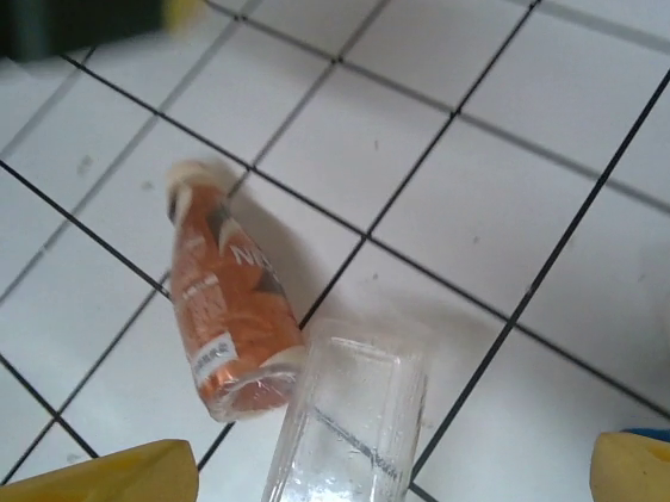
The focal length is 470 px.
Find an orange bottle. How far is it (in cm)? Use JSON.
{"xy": [227, 308], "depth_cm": 22.5}
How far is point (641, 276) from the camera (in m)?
0.25
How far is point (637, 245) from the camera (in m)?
0.25
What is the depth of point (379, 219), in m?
0.29
